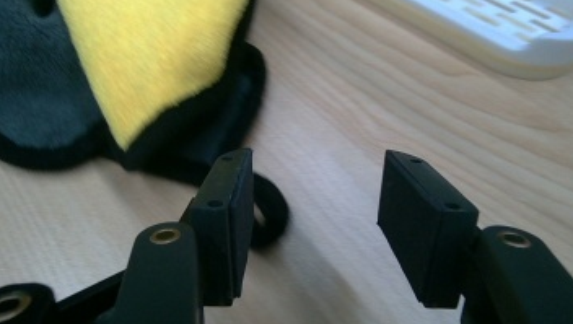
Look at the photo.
far object point column 482, row 218 vs point column 367, row 134: point column 367, row 134
larger camera distance point column 183, row 199 or point column 231, row 222: point column 183, row 199
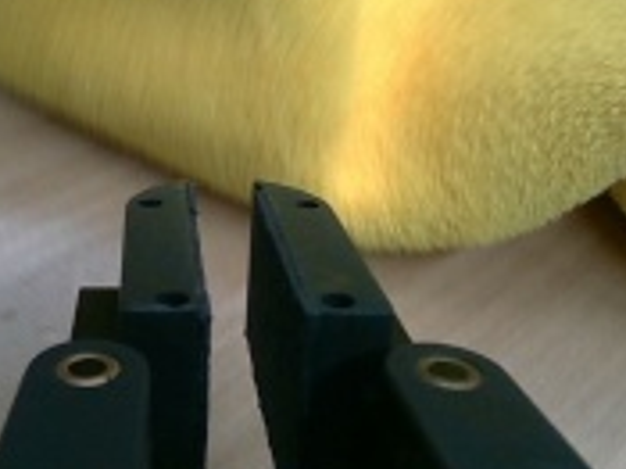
far object point column 33, row 55 vs point column 262, row 227: point column 33, row 55
larger camera distance point column 16, row 177 or point column 395, row 73: point column 395, row 73
